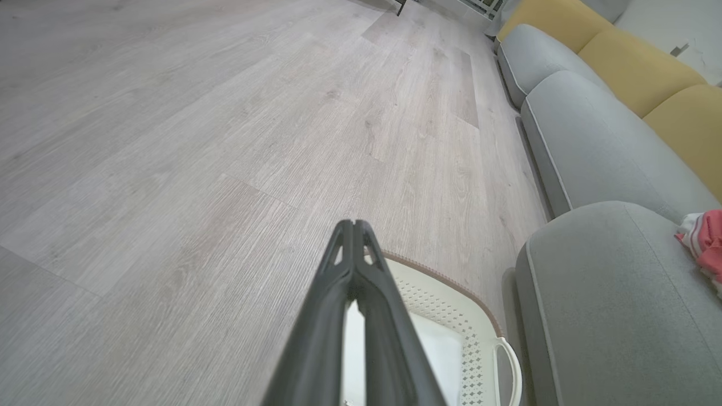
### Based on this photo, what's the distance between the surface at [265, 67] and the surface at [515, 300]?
About 103.9 centimetres.

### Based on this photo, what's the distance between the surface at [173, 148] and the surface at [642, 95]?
About 232.2 centimetres.

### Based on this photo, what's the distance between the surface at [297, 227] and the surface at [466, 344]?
About 39.7 centimetres.

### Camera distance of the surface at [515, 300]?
About 73.3 centimetres.

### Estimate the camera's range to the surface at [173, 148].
About 60.3 centimetres.

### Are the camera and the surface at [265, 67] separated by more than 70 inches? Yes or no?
No.

